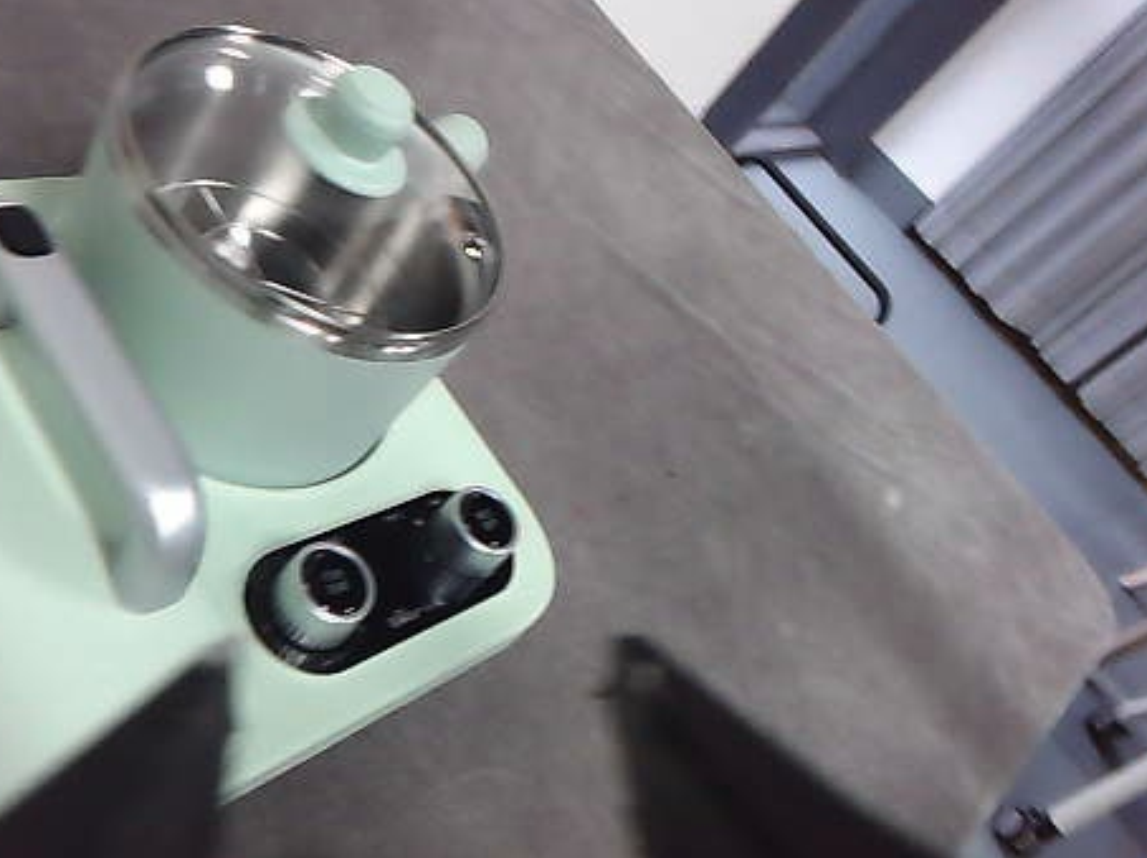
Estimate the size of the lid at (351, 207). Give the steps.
True span ≈ 15.2 cm
Edges: (117, 99), (498, 276)
Span in pixels = √((498 - 117)² + (276 - 99)²) = 420 px
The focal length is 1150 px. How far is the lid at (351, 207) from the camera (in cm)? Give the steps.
Distance = focal length × true span / span in pixels = 1150 × 15.2 / 420 = 41.6 cm
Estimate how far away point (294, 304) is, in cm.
37.4
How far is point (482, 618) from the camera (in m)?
0.452
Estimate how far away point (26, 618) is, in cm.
32.0
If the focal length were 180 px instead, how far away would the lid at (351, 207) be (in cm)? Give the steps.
Distance = focal length × true span / span in pixels = 180 × 15.2 / 420 = 6.5 cm
